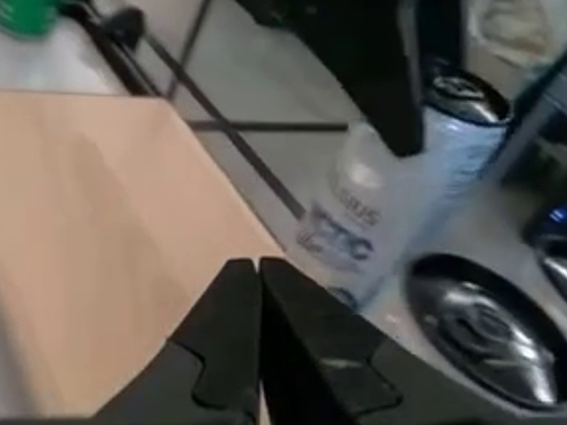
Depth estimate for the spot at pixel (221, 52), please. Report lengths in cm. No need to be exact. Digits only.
300
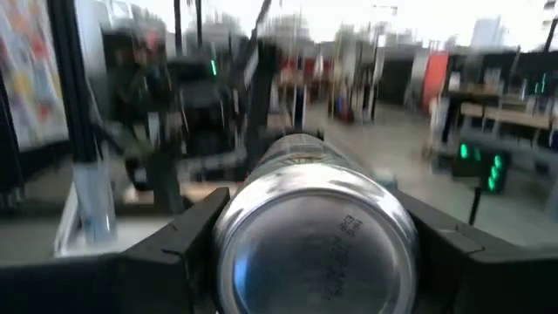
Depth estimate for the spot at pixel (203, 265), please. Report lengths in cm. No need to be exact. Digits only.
7
